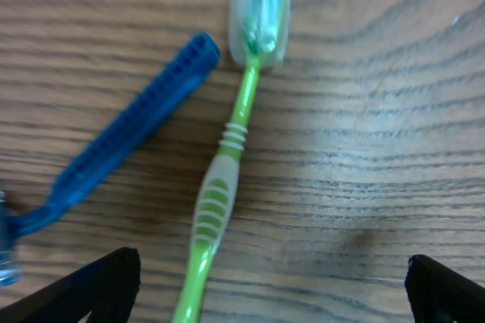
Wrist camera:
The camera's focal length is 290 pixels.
To shift the view from the green toothbrush at (219, 192) toward the blue razor at (119, 144), should the camera pan right or left?
[A] right [B] left
B
If a card slides sideways across the lens and the blue razor at (119, 144) is still visible after the green toothbrush at (219, 192) is hidden, which side did the card come from, left or right?
[A] right [B] left
A
